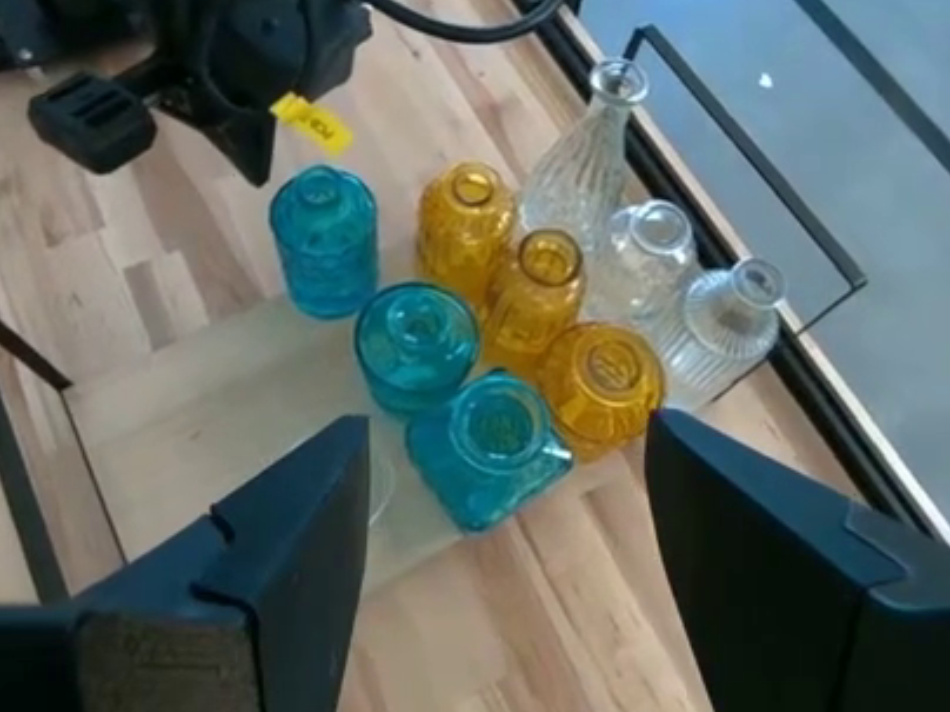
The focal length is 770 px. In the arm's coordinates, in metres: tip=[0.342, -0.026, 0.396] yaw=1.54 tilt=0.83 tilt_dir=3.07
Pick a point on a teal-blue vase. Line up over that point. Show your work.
Teal-blue vase: at (487, 454)
Spot straight below the gripper: (423, 643)
Error right in the picture ≈ 0.024 m
Error up in the picture ≈ 0.070 m
Picture right, in the arm's axes = (cos(yaw), sin(yaw)) = (cos(1.54), sin(1.54)) = (0.031, 1.000)
Picture up, in the arm's axes = (-sin(yaw), cos(yaw)) = (-1.000, 0.031)
Move = error right × picture right + error up × picture up = 0.024 × (0.031, 1.000) + 0.070 × (-1.000, 0.031) = (-0.069, 0.026) m
Goal = tip + move = (0.342, -0.026) + (-0.069, 0.026) = (0.273, 0.000) m
Distance to move = √((-0.069)² + 0.026²) = 0.074 m
Lined up already (within 0.02 m)? 0.074 ≥ 0.02, so no
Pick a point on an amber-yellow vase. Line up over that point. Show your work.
Amber-yellow vase: at (598, 377)
Spot straight below the gripper: (423, 643)
Error right in the picture ≈ 0.087 m
Error up in the picture ≈ 0.122 m
Picture right, in the arm's axes = (cos(yaw), sin(yaw)) = (cos(1.54), sin(1.54)) = (0.031, 1.000)
Picture up, in the arm's axes = (-sin(yaw), cos(yaw)) = (-1.000, 0.031)
Move = error right × picture right + error up × picture up = 0.087 × (0.031, 1.000) + 0.122 × (-1.000, 0.031) = (-0.119, 0.091) m
Goal = tip + move = (0.342, -0.026) + (-0.119, 0.091) = (0.223, 0.065) m
Distance to move = √((-0.119)² + 0.091²) = 0.150 m
Lined up already (within 0.02 m)? 0.150 ≥ 0.02, so no
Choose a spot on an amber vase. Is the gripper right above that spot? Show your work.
Amber vase: at (534, 290)
Spot straight below the gripper: (423, 643)
Error right in the picture ≈ 0.055 m
Error up in the picture ≈ 0.169 m
Picture right, in the arm's axes = (cos(yaw), sin(yaw)) = (cos(1.54), sin(1.54)) = (0.031, 1.000)
Picture up, in the arm's axes = (-sin(yaw), cos(yaw)) = (-1.000, 0.031)
Move = error right × picture right + error up × picture up = 0.055 × (0.031, 1.000) + 0.169 × (-1.000, 0.031) = (-0.167, 0.060) m
Goal = tip + move = (0.342, -0.026) + (-0.167, 0.060) = (0.175, 0.034) m
Distance to move = √((-0.167)² + 0.060²) = 0.177 m
Lined up (within 0.02 m)? 0.177 ≥ 0.02, so no
